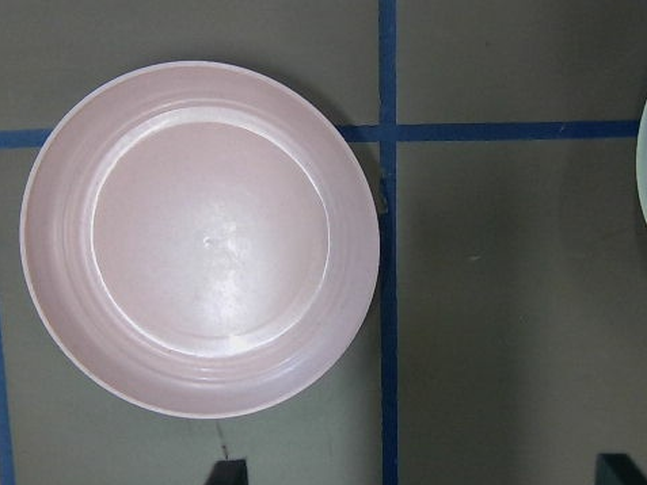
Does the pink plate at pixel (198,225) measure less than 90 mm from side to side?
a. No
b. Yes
a
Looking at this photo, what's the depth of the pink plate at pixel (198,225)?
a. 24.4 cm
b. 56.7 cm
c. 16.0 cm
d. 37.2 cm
d
